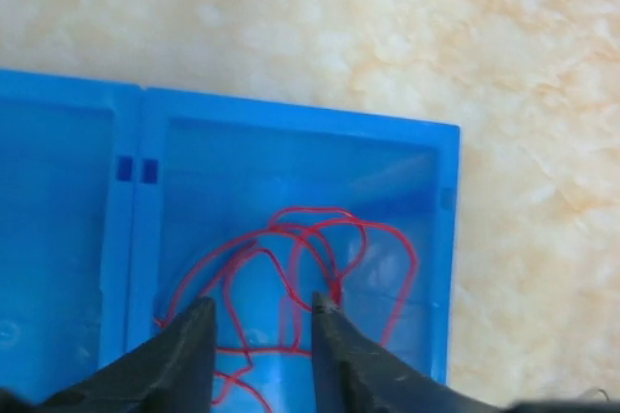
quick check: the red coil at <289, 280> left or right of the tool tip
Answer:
right
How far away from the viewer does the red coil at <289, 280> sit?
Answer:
33.2 cm
